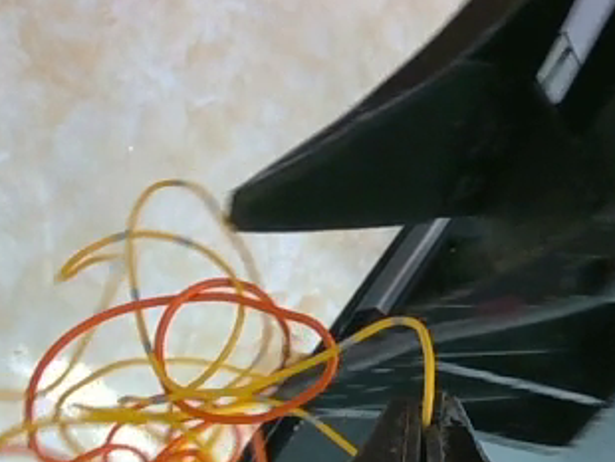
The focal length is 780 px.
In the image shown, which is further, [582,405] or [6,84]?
[6,84]

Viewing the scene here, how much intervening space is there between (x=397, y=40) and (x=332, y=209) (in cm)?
38.5

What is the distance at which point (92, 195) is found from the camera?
40.1cm

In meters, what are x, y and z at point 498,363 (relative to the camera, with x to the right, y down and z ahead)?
(0.045, 0.031, 0.178)

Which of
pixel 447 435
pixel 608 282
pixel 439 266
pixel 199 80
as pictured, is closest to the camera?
pixel 447 435

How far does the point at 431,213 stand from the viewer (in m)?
0.234

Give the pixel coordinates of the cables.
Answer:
(163, 403)

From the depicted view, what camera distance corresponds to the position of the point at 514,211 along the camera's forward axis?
0.725 feet

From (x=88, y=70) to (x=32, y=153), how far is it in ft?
0.177

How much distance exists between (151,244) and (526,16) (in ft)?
0.890

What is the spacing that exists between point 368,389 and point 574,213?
72 mm

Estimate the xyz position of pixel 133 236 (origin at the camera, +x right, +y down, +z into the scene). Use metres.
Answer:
(-0.087, 0.004, 0.412)

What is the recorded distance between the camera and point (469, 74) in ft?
0.652

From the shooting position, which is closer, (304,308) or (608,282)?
(608,282)

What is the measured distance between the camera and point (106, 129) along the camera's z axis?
0.412 m

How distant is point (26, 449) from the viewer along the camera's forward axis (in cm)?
35.9

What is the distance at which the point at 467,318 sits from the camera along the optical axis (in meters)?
0.165

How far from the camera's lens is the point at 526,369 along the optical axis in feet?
0.589
